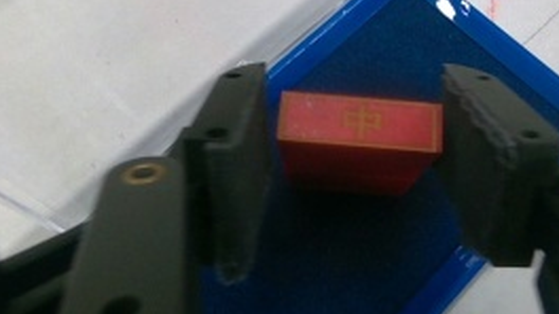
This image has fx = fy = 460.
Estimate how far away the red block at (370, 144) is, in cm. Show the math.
True size ≈ 3.5 cm
Opposite edges: (279, 137), (441, 151)
Size in pixels = √((441 − 279)² + (151 − 137)²) = 163 px
Distance = focal length × true size ÷ size in pixels = 460 × 3.5 ÷ 163 = 9.9 cm
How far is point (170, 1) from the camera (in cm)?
16.6
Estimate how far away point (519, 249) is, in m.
0.081
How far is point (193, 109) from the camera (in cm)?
15.3
